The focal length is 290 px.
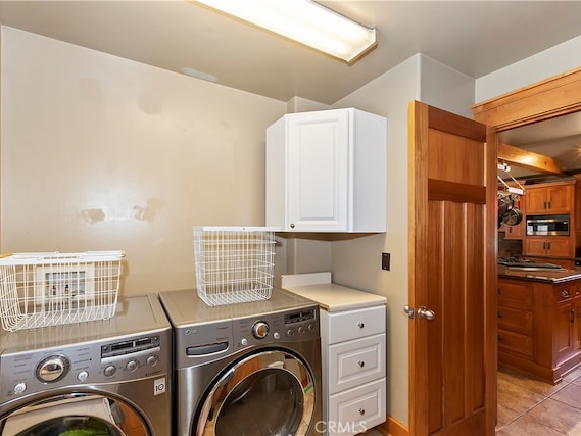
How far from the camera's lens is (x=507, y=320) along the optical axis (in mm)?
2865

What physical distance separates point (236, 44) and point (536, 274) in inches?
132

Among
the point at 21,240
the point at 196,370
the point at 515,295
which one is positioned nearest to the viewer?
the point at 196,370

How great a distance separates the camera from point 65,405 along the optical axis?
1013 millimetres

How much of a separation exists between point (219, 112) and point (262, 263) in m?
1.18

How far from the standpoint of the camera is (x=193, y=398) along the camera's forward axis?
1.23 m

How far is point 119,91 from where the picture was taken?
1845 millimetres

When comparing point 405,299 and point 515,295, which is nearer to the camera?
point 405,299

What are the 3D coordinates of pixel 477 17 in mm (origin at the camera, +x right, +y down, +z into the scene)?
(928, -993, 1436)

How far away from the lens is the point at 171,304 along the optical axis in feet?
5.20

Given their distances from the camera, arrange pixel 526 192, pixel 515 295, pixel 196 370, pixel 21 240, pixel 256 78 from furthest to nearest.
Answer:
pixel 526 192 → pixel 515 295 → pixel 256 78 → pixel 21 240 → pixel 196 370

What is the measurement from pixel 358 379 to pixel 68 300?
1628 mm

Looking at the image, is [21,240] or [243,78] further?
[243,78]

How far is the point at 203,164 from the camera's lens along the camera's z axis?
6.89 ft

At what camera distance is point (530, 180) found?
5319 mm

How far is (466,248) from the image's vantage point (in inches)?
70.9

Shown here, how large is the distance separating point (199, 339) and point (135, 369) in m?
0.26

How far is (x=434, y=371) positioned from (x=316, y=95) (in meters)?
2.07

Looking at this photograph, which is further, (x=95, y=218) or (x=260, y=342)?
(x=95, y=218)

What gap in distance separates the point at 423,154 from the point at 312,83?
1.00 meters

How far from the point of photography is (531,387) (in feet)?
8.23

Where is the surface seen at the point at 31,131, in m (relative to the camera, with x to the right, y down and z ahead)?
(-1.46, -0.49, 1.64)

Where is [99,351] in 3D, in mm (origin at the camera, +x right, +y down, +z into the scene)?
(-702, 492, 1068)
